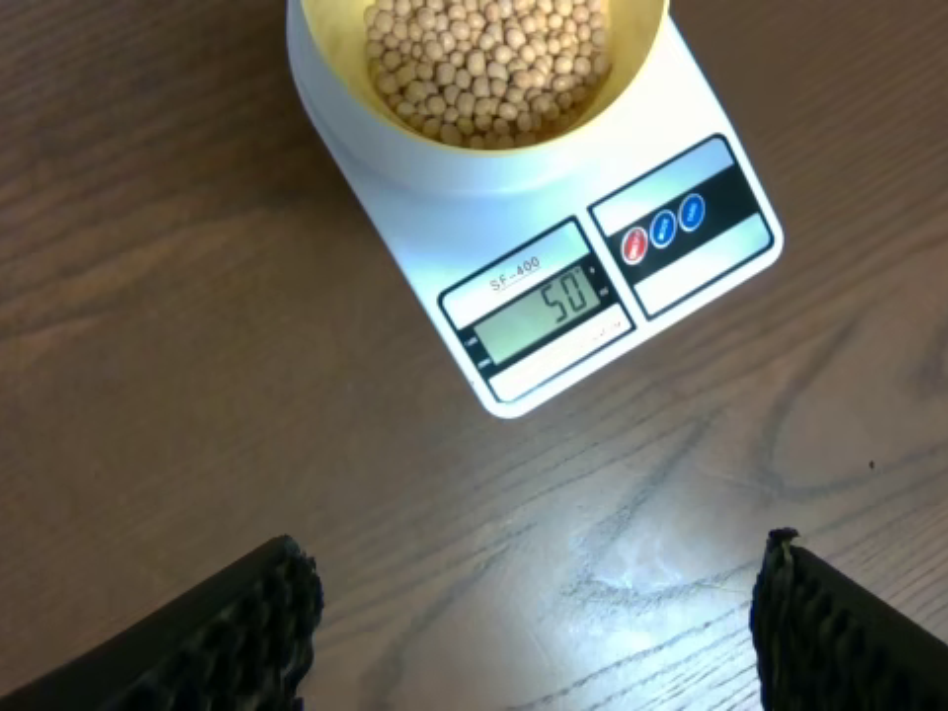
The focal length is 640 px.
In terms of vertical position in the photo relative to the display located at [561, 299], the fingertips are further down.
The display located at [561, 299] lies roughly 7 inches from the fingertips.
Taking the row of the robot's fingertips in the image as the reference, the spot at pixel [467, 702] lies below it.
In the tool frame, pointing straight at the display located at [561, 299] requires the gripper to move down.
